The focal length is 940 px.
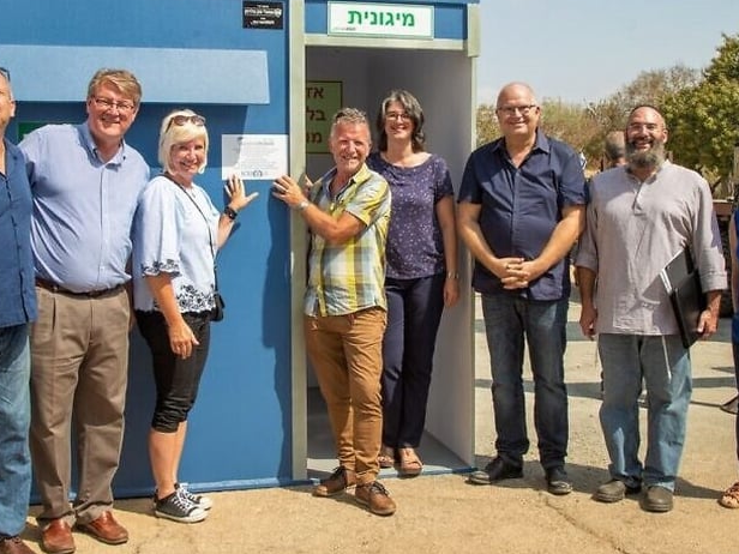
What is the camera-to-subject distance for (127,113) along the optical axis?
3864mm

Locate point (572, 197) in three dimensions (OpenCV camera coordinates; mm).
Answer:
(996, -391, 4638)

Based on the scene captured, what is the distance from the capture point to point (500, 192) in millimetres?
4648

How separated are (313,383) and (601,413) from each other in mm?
2590

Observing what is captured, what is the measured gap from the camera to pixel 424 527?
13.9 feet

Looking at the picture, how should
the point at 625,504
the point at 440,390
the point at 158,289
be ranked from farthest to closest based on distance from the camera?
1. the point at 440,390
2. the point at 625,504
3. the point at 158,289

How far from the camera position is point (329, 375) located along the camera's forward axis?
4573 millimetres

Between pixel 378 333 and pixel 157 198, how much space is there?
1.24 m

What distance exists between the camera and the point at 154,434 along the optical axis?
416cm

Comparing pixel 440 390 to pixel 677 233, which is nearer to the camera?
pixel 677 233

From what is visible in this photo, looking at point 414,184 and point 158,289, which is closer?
point 158,289

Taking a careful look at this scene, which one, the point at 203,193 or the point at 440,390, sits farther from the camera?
the point at 440,390

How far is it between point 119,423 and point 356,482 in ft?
3.91

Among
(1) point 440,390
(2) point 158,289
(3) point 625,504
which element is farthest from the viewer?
(1) point 440,390

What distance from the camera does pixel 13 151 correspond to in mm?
3629

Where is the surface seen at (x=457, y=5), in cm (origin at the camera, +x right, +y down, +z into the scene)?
(45, -138, 480)

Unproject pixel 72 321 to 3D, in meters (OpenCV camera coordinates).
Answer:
(-1.21, 0.18, 3.80)

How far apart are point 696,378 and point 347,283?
4.53 m

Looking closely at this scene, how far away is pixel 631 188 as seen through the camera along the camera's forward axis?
4.56 m

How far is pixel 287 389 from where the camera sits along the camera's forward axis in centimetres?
471

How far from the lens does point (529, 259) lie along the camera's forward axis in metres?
4.63

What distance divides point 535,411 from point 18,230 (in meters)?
2.72

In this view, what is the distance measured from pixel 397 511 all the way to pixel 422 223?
1.42 meters
